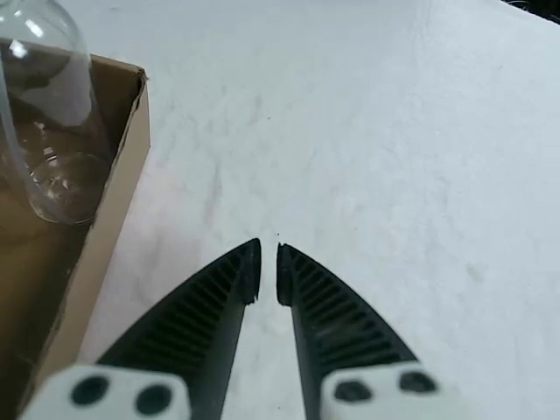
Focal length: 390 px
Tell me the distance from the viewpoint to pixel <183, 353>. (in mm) 86 mm
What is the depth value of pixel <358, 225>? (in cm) 22.3 cm
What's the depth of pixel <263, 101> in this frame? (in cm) 25.5 cm
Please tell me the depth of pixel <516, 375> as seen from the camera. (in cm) 19.8 cm
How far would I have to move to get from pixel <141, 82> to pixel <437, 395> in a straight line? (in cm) 14.6 cm
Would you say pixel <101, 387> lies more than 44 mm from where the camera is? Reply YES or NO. YES
